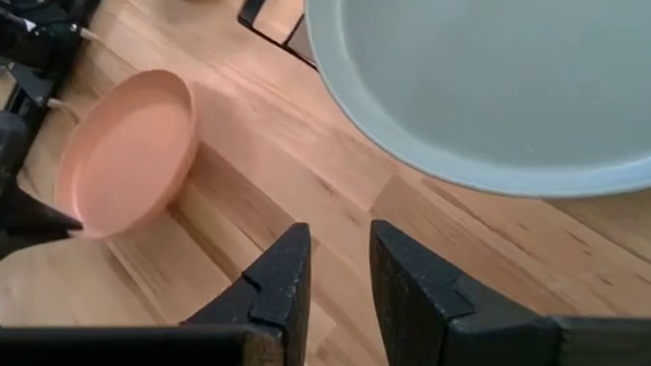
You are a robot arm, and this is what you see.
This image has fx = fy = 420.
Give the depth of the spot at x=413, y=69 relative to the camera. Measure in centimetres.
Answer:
18.2 centimetres
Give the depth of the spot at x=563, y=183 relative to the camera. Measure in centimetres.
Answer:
15.1 centimetres
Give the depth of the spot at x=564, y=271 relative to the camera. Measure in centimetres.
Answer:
27.7 centimetres
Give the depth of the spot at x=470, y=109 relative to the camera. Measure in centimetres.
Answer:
17.0 centimetres
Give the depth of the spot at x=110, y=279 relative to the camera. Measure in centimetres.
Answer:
46.8 centimetres
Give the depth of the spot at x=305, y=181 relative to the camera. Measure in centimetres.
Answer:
36.7 centimetres
